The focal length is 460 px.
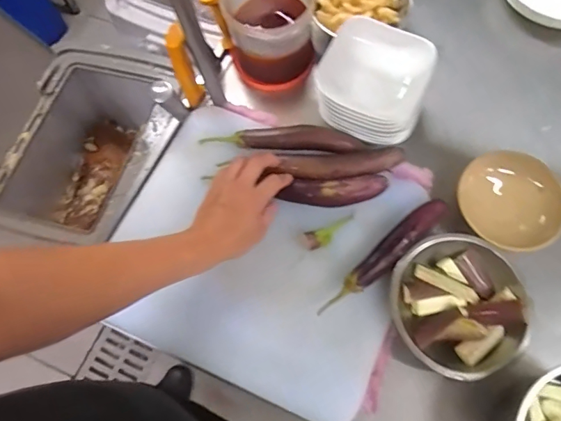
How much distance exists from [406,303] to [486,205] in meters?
0.180

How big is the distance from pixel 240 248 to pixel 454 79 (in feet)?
1.417

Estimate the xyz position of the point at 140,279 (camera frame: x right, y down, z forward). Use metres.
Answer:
(-0.152, 0.075, 0.531)

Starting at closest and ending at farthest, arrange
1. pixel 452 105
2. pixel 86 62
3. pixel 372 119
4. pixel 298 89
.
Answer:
pixel 372 119, pixel 452 105, pixel 298 89, pixel 86 62

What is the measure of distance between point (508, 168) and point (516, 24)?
313mm

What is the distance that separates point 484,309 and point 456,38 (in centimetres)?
43.8

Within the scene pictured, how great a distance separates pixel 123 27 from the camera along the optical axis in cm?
109.0

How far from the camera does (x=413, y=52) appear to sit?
2.078ft

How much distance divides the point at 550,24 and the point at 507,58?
4.81 inches

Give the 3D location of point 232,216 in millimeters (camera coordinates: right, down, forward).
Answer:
(-59, 7, 594)

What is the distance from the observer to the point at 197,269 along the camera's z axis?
575 millimetres

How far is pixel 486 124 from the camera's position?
701mm

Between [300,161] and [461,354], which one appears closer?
[461,354]

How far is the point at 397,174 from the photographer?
664 millimetres

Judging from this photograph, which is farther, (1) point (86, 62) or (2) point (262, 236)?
(1) point (86, 62)

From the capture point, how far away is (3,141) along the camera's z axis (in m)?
0.932

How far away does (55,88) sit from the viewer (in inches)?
39.67

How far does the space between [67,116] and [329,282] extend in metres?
0.825

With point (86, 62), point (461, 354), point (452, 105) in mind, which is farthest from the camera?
point (86, 62)

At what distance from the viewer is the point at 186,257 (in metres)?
0.567

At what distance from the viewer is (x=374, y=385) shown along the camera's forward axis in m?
0.591

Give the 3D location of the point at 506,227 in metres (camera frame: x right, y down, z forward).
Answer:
(0.313, 0.023, 0.616)

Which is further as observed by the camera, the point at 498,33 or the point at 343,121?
the point at 498,33
